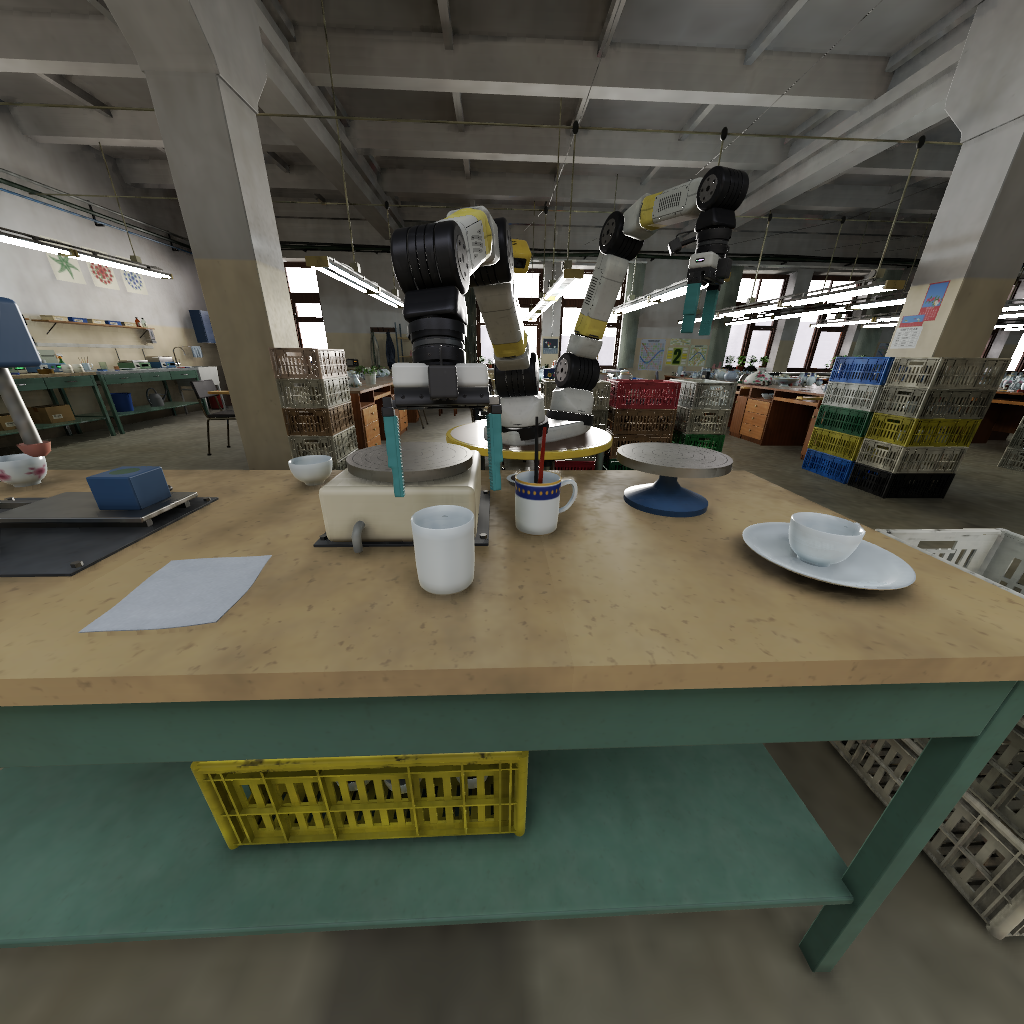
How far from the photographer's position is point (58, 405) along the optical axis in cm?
492.2

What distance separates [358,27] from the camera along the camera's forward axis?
3.569 meters

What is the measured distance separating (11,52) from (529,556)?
7.204 metres

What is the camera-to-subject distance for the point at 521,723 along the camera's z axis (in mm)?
450

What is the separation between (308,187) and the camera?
637.5 centimetres

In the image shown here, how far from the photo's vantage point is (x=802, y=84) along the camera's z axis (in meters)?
3.910

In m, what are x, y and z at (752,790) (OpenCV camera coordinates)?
(0.536, 0.621, 0.839)

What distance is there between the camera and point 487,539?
62.6 cm

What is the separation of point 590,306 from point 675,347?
935.2cm

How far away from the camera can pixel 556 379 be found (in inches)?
52.08

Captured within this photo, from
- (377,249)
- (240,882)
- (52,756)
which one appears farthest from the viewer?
(377,249)

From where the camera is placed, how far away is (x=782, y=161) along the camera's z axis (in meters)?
5.335

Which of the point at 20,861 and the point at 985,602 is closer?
the point at 985,602

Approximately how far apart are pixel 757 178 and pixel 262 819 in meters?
8.944

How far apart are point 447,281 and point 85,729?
0.650 m

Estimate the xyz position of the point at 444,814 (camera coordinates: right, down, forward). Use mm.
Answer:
(-141, 633, 787)

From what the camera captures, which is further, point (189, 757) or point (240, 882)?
point (240, 882)

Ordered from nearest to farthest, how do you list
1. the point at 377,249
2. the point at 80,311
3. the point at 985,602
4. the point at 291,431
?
1. the point at 985,602
2. the point at 291,431
3. the point at 80,311
4. the point at 377,249

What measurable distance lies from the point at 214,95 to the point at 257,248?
0.882 m

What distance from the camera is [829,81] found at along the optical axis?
12.812 feet

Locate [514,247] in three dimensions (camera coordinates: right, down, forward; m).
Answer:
(0.008, -0.801, 1.138)

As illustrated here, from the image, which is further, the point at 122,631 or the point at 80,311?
the point at 80,311

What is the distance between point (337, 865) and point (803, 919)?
1013 millimetres
